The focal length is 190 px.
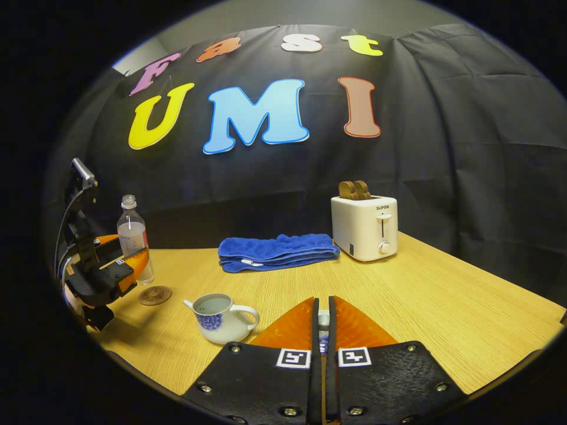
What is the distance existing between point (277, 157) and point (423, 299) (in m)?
0.618

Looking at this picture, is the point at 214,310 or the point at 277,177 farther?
the point at 277,177

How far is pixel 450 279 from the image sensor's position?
0.239 meters

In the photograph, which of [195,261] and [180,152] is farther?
[180,152]

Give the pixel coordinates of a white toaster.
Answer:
[365, 226]

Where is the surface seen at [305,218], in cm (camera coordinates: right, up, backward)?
(7.9, -2.3, -67.4)

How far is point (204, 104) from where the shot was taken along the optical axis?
0.606 metres

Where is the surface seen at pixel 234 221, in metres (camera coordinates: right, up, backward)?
(-0.181, -0.036, -0.674)

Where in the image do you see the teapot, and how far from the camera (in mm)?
(217,316), 183 mm

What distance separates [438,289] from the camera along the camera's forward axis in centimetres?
22.4

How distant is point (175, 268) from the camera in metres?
0.509

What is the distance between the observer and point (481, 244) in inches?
15.54

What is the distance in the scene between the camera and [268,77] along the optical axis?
1.946 ft

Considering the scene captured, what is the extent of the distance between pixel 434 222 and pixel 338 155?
19.48 inches

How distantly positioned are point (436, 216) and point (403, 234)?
0.572 feet

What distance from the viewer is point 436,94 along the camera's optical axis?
459mm

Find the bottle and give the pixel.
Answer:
[133,236]

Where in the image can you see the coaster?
(155, 294)

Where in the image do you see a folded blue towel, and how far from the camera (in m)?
(276, 251), 0.520 m

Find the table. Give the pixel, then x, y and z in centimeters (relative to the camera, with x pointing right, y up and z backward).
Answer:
(444, 307), at (23.5, -16.7, -17.4)

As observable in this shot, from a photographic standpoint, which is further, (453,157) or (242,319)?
(453,157)

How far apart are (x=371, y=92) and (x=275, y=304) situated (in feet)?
3.020

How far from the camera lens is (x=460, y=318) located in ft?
0.434
